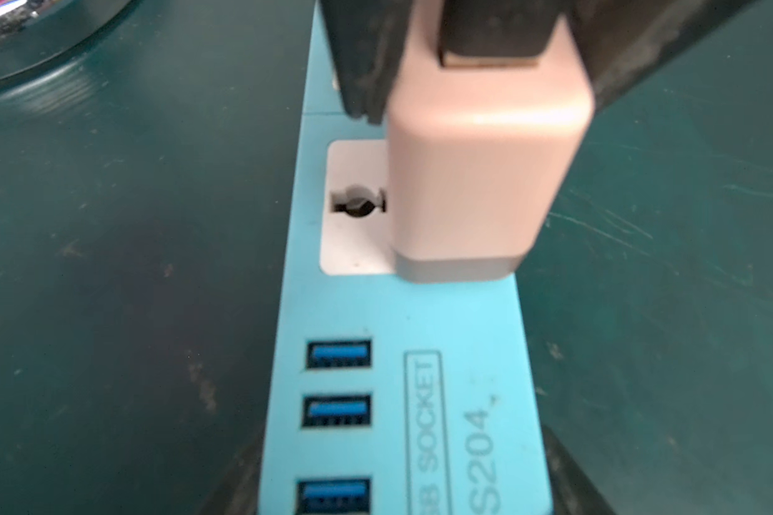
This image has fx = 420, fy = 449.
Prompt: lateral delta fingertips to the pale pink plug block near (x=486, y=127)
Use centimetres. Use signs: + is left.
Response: -1.1

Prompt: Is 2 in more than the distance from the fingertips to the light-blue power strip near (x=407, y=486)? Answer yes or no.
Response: Yes.

